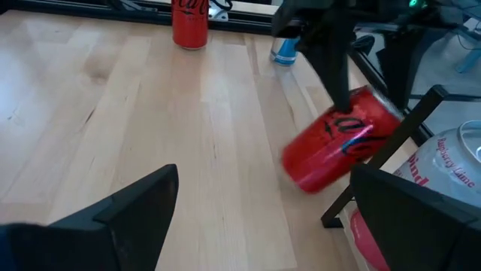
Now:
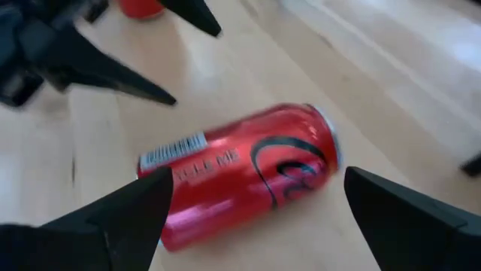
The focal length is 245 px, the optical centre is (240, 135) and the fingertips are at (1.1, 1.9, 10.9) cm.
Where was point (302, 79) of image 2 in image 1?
[260, 128]
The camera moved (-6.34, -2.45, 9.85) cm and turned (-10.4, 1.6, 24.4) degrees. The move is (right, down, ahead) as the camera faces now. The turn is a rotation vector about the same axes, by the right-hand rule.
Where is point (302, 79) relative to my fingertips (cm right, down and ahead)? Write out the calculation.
In image 1: (260, 128)
Lens distortion: small
Corrected for the turn = (260, 128) rotated by (10.4, -1.6, -24.4) degrees = (239, 78)
Shift in x = 239 − 302 = -63 px
Pixels from centre = 239 − 240 = -1 px
Depth = (focal length × move right − pixels from centre × move ahead) ÷ shift = (245 × (-6.34) − (-1) × 9.85) ÷ (-63) = (-1553.3 − (-9.85)) ÷ (-63) = -1543.45 ÷ (-63) = 24.5 cm
Right of the camera = (x − centre x) × depth ÷ focal length = (302 − 240) × 24.5 ÷ 245 = 6.2 cm
Down from the camera = (y − centre y) × depth ÷ focal length = (79 − 135) × 24.5 ÷ 245 = -5.6 cm
From the fingertips = (right, down, depth) − fingertips = (6.2, -5.6, 24.5) − (1.1, 1.9, 10.9) = (5.1, -7.5, 13.6) cm
Is that point where the fingertips would close? no
